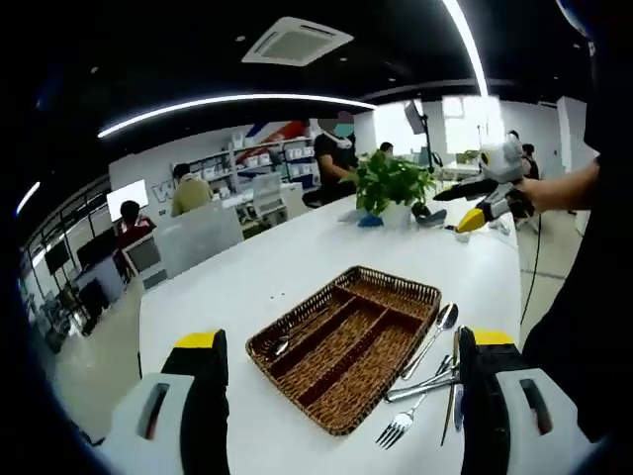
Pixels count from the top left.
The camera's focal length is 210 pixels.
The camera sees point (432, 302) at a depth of 420 millimeters.
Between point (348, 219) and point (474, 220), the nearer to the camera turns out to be point (474, 220).
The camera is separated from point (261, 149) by 4328 millimeters.
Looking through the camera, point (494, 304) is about 371 millimeters away.
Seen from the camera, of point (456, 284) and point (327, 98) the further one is point (327, 98).
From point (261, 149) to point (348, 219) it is 4245 millimeters.
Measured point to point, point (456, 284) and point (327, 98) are 4927 millimeters apart.
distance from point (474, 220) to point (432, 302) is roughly 242 millimeters
